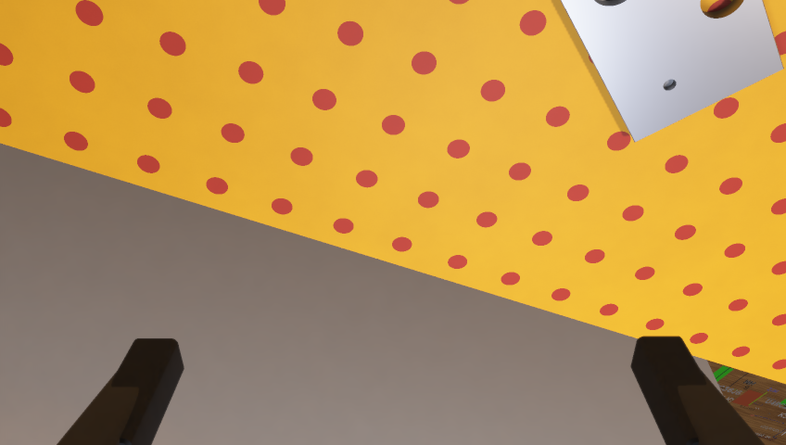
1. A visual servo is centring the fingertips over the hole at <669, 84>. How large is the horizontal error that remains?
~174 mm
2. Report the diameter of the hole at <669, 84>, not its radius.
~7 mm
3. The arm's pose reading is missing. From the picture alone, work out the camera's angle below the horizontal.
~49°
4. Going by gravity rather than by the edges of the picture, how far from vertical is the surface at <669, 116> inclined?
~90°
